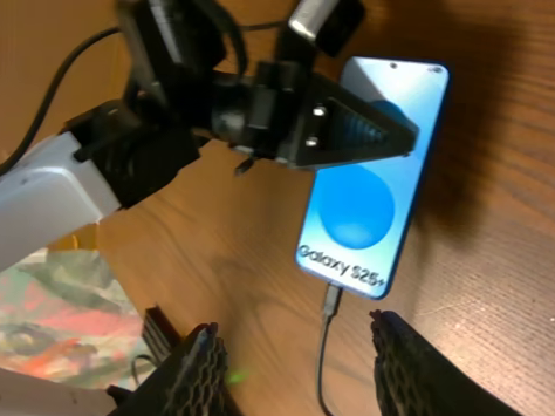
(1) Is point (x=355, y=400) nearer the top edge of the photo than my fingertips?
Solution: no
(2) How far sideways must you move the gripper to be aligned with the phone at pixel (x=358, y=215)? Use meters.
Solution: 0.05 m to the right
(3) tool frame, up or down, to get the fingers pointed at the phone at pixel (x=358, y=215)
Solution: down
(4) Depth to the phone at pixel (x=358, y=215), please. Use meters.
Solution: 0.26 m
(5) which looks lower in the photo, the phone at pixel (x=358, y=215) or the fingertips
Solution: the fingertips
